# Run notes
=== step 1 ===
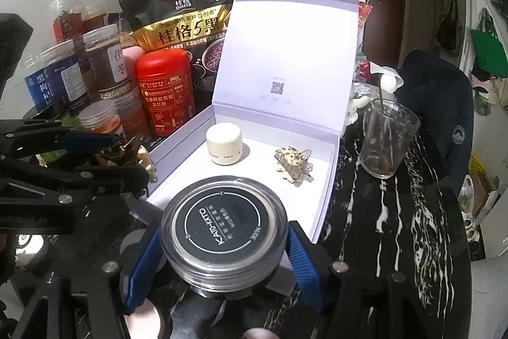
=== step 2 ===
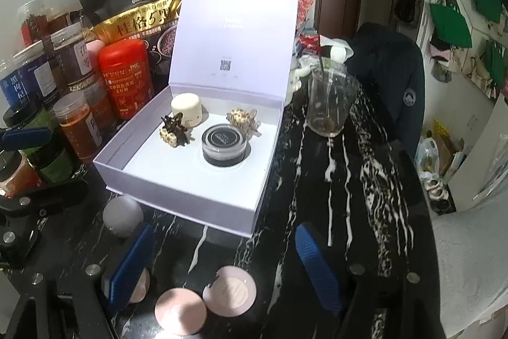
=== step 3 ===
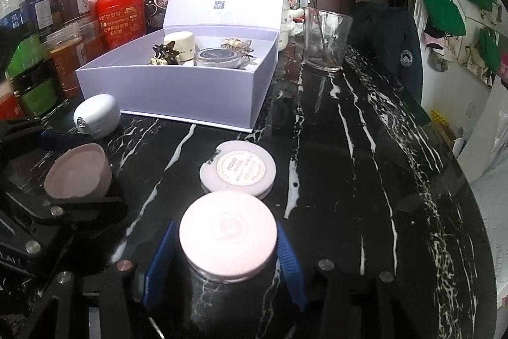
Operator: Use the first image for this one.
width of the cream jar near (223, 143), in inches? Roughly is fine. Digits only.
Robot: 2
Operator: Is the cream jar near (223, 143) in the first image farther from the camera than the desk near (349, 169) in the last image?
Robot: yes
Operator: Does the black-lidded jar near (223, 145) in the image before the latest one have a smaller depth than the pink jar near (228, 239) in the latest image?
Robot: no
